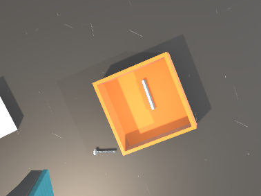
Prompt: The bolt near 103,152 is how far from the camera in inches? No need to be exact.
Response: 16 in

Prompt: Estimate the camera's range to the spot at pixel 108,17. (Unit: inches) No need to be exact.
Response: 15 in

Prompt: distance from camera to the tray near 137,109 in inches? No need to be exact.
Response: 15 in

Prompt: What's the distance to the spot at pixel 21,17 from the camera position in inches? No need to be exact.
Response: 16 in

